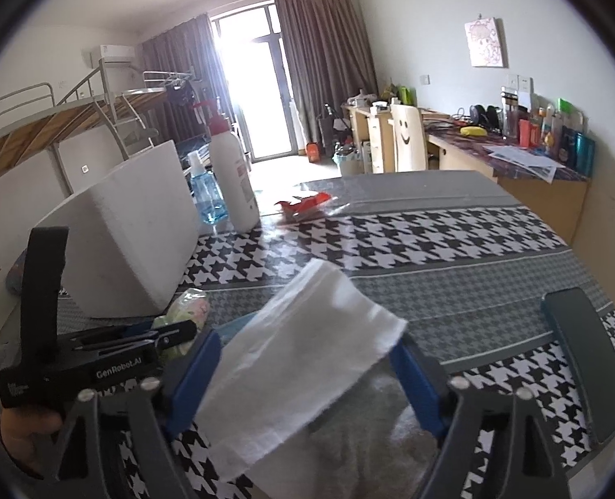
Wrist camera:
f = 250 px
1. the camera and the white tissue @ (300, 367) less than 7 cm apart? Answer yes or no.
No
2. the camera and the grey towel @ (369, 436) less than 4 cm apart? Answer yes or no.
No
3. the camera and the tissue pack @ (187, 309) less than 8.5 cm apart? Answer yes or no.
No
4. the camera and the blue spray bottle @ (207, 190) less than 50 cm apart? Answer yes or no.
Yes
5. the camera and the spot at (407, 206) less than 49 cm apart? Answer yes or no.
Yes
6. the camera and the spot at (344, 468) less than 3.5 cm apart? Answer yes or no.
No
